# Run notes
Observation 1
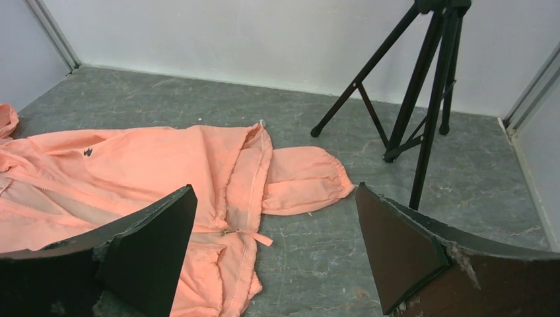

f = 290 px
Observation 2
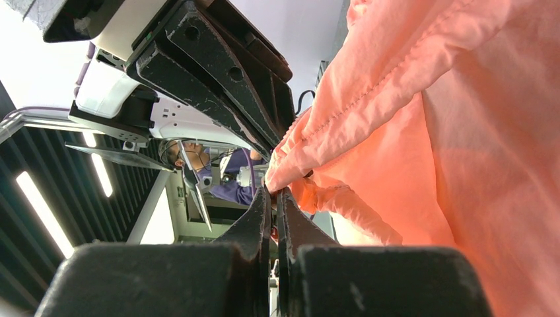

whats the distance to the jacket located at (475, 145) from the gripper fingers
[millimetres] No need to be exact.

136mm.

